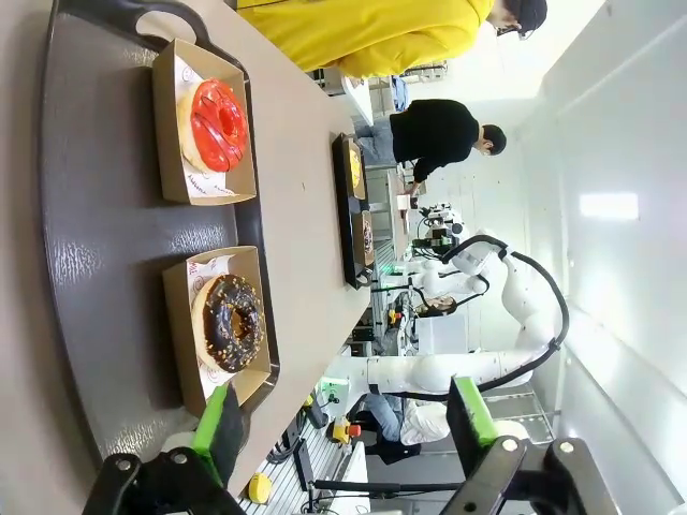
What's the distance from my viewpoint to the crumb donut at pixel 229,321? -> Roughly 333 mm from the viewpoint.
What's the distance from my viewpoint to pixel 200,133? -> Roughly 308 mm from the viewpoint.
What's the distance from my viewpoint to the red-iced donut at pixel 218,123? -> Roughly 319 mm from the viewpoint.
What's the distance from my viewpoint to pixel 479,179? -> Roughly 4612 mm from the viewpoint.
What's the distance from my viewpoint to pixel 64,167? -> Roughly 202 mm from the viewpoint.
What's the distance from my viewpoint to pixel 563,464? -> Roughly 75 mm from the viewpoint.
